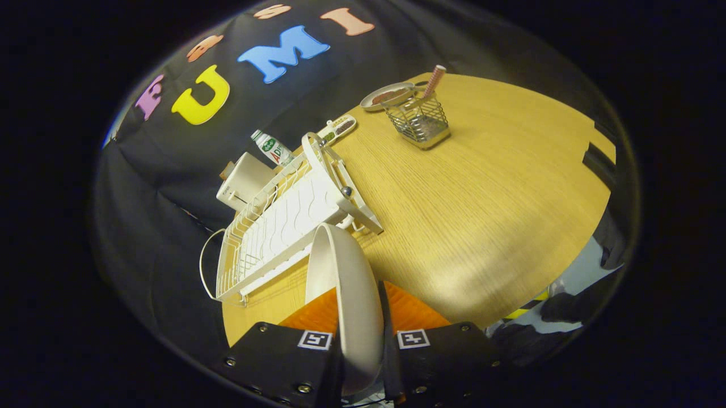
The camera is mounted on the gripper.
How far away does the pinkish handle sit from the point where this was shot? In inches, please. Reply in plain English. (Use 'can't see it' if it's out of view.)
The estimated depth of the pinkish handle from the camera is 6.3 in.
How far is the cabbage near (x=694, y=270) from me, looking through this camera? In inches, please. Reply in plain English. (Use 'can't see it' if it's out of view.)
can't see it
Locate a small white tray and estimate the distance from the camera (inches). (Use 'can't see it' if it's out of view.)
(x=339, y=128), 21.1 in
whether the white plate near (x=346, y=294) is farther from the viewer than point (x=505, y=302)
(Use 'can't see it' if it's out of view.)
No.
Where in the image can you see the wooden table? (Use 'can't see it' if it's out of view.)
(x=488, y=209)
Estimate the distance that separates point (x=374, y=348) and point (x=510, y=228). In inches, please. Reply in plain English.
The 3D distance between point (x=374, y=348) and point (x=510, y=228) comes to 7.4 in.
